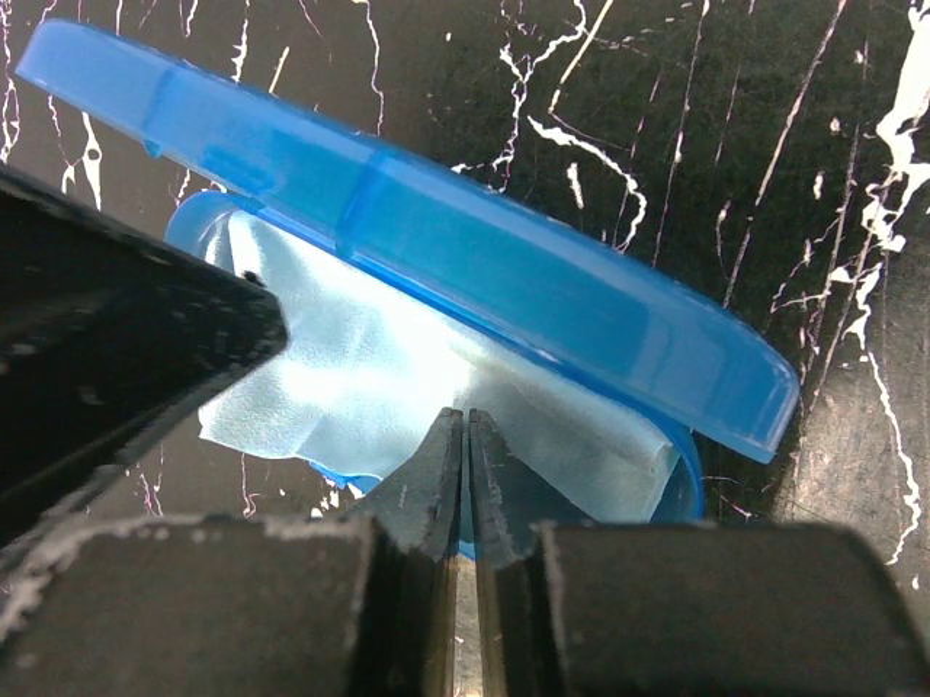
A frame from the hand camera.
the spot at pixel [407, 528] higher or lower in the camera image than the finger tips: lower
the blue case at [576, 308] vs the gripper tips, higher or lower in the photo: higher
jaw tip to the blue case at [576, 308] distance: 7.5 cm
